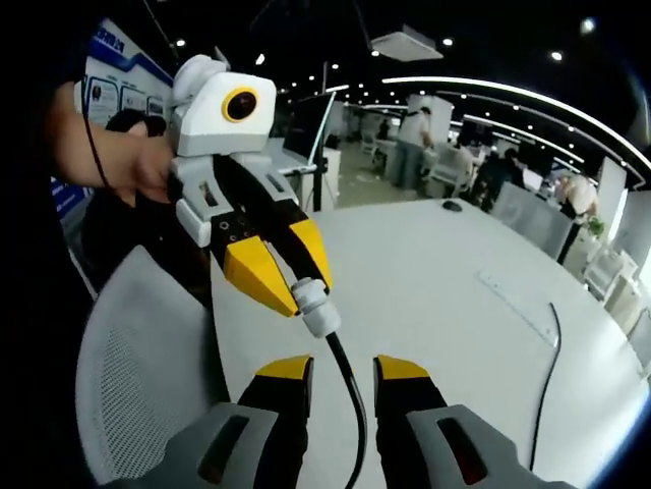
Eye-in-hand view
Operator: What gripper opening do I need for the gland seen at (313, 303) (meters)?
Robot: 0.018 metres
Operator: What distance is the gland seen at (313, 303) from the camera at (meters)?
Robot: 0.111 metres
